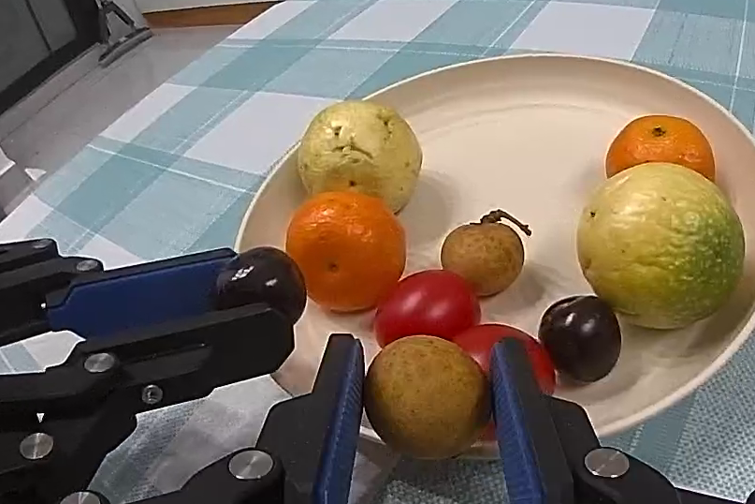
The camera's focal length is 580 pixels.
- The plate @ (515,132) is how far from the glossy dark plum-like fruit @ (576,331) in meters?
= 0.128
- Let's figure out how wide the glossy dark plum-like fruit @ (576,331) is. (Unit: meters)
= 0.021
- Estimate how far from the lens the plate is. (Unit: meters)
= 0.256
